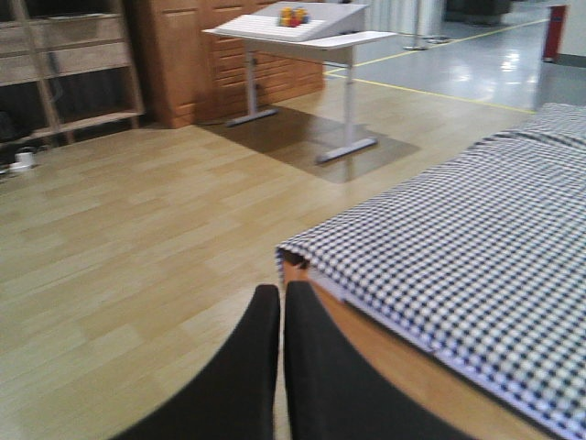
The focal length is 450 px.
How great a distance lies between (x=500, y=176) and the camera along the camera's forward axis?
4.059 ft

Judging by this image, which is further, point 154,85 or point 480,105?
point 480,105

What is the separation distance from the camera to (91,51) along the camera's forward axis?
2956 mm

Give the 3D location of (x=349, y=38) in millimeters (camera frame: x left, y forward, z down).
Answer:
(-375, 2566, -923)

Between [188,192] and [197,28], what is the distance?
1414mm

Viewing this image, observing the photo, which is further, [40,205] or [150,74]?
[150,74]

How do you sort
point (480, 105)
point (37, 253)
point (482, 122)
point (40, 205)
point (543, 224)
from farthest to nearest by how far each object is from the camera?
point (480, 105) > point (482, 122) > point (40, 205) > point (37, 253) > point (543, 224)

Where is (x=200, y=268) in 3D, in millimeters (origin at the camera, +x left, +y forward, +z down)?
(318, 1769, 257)

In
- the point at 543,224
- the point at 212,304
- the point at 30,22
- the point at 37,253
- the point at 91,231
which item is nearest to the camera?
the point at 543,224

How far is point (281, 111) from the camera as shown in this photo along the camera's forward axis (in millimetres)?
3660

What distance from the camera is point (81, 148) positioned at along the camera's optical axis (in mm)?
3044

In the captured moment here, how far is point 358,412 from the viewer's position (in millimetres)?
64

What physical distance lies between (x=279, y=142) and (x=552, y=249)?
7.301ft

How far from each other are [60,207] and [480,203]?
6.461ft

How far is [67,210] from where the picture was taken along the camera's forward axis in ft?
7.402

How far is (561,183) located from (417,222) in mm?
446

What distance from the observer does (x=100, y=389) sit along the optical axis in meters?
1.278

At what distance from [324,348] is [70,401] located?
1398mm

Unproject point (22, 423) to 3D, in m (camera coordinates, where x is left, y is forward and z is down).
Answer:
(0.678, 1.192, 0.575)

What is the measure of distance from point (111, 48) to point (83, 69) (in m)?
0.229

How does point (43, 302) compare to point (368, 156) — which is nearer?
point (43, 302)

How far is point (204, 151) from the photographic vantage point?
2.905 metres

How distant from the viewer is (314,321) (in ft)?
0.310
